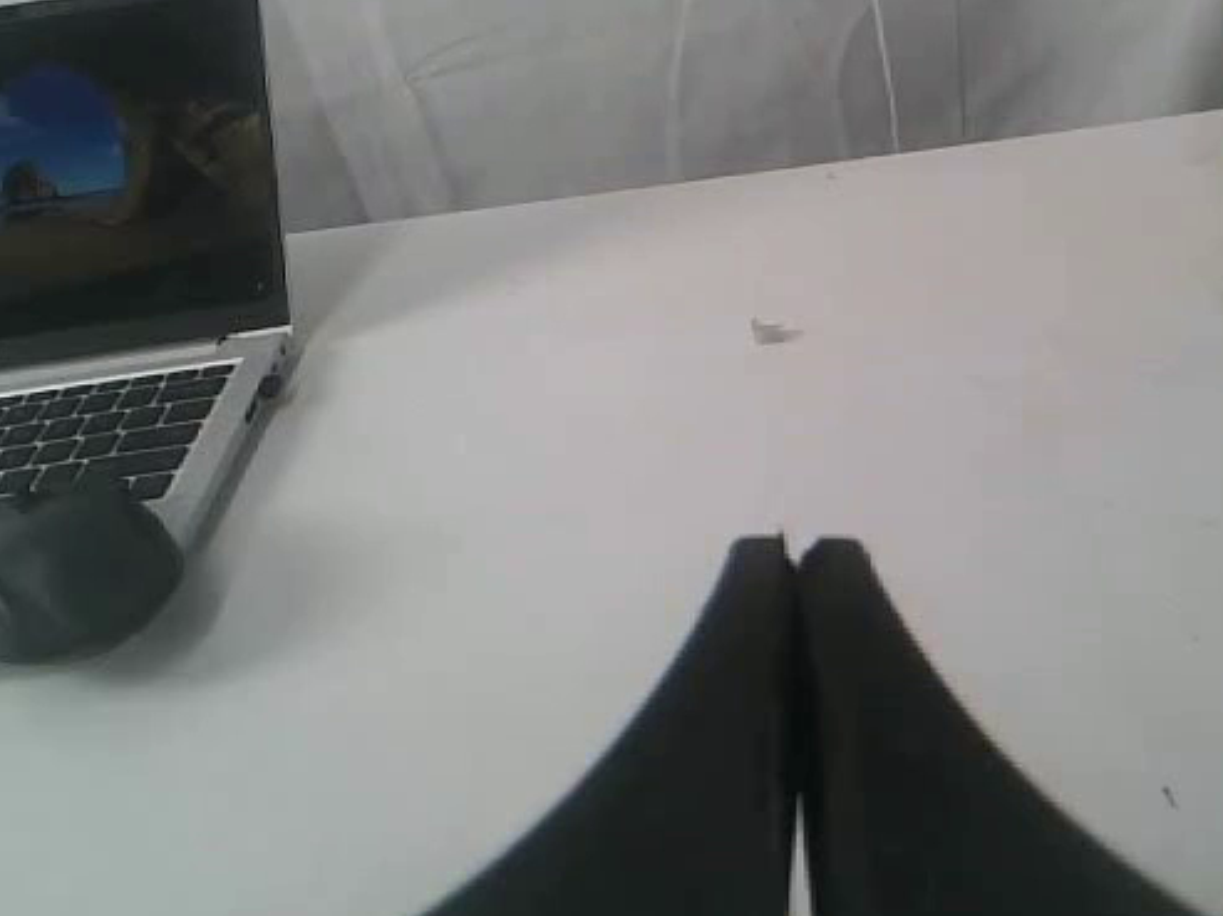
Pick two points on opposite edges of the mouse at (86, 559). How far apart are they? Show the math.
Real size ≈ 6.8 cm
Opposite edges: (86, 475), (86, 656)
Apparent size = 656 - 475 = 181 px
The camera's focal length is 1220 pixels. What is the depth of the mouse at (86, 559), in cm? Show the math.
Distance from the camera = focal length * real size / apparent size = 1220 * 6.8 / 181 = 45.8 cm
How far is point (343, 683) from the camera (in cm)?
43.1
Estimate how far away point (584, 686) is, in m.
0.416
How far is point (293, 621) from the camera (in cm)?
46.2
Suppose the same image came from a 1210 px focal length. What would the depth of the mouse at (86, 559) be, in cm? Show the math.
Distance from the camera = focal length * real size / apparent size = 1210 * 6.8 / 181 = 45.5 cm
